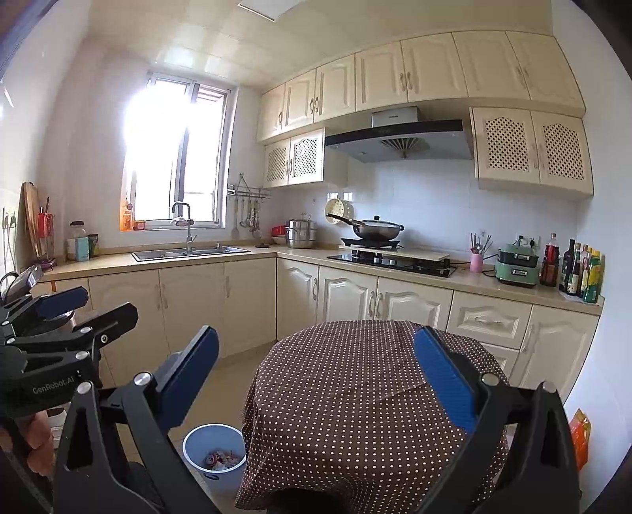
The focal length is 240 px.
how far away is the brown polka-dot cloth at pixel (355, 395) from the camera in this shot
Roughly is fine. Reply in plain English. Around 0.4m.
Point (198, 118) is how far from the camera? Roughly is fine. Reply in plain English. It's about 1.8m away.
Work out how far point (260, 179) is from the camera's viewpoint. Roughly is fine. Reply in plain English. Roughly 2.2m from the viewpoint.
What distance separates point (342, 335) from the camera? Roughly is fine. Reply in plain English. 0.7m from the camera.
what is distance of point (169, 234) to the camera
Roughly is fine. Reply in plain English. The depth is 1.6m.
